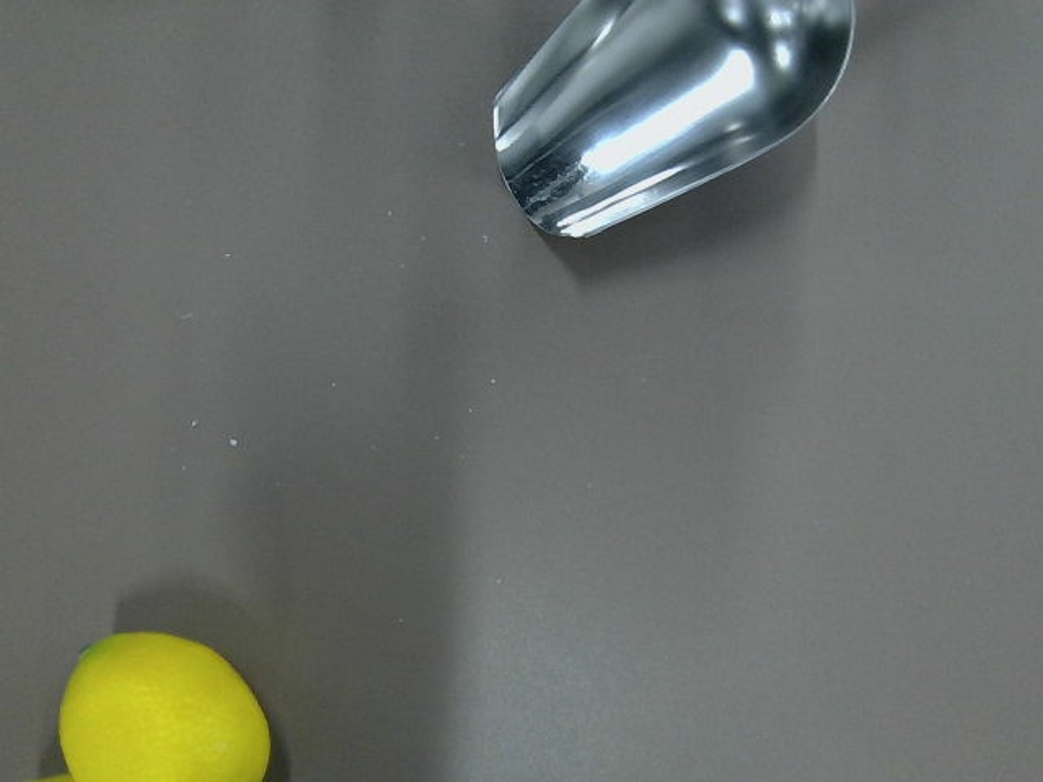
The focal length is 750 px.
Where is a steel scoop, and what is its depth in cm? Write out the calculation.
Position in the image: (649, 96)
Opposite edges: (494, 118), (809, 118)
Size in pixels = 809 − 494 = 315 px
Actual size ≈ 12.5 cm
Distance from the camera = focal length × actual size ÷ size in pixels = 750 × 12.5 ÷ 315 = 29.8 cm
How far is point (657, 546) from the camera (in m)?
0.33
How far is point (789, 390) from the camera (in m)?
0.32
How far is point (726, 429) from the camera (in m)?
0.33
